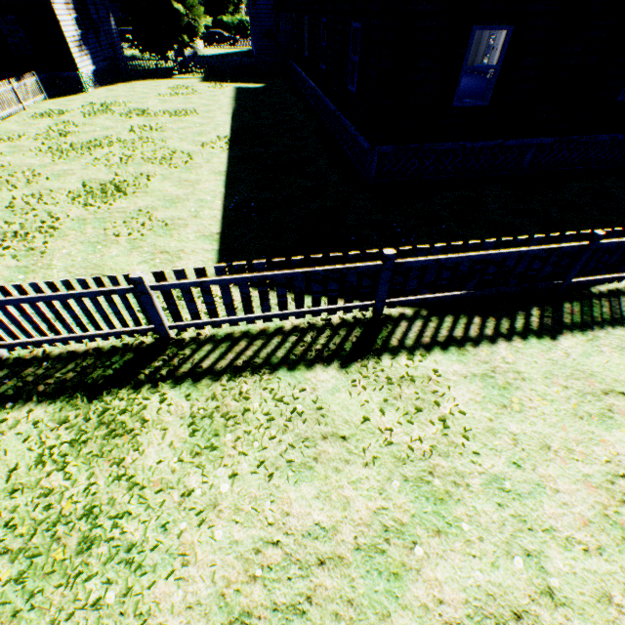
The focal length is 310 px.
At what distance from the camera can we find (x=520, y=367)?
470cm

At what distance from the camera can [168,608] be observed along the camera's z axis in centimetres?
281

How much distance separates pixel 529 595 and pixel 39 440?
5548 mm

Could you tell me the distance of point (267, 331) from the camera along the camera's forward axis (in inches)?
206

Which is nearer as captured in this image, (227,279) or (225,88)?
(227,279)

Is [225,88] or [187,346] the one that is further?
[225,88]

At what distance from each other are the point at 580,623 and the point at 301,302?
14.8 feet

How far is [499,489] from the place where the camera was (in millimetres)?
3510

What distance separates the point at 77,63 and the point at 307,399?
2574 centimetres

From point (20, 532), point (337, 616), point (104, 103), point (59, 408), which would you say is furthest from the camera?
point (104, 103)

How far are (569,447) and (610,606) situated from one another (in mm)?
1502

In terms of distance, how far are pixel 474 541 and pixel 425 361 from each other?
2.25m

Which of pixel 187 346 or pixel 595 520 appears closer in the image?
pixel 595 520

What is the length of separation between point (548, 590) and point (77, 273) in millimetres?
8465

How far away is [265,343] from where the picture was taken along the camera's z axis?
16.5 feet

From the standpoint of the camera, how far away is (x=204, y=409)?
417cm

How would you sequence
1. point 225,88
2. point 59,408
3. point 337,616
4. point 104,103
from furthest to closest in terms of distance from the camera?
point 225,88 > point 104,103 > point 59,408 > point 337,616

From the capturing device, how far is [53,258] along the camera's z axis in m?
6.75

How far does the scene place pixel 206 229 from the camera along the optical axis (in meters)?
7.61

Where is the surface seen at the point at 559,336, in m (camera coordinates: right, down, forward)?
(4.06, 0.39, 5.14)

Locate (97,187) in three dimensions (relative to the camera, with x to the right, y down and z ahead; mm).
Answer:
(-6492, -3783, 9422)

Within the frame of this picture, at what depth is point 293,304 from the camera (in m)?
5.70

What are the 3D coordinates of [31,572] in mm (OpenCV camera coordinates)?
(-2688, 2492, 2992)
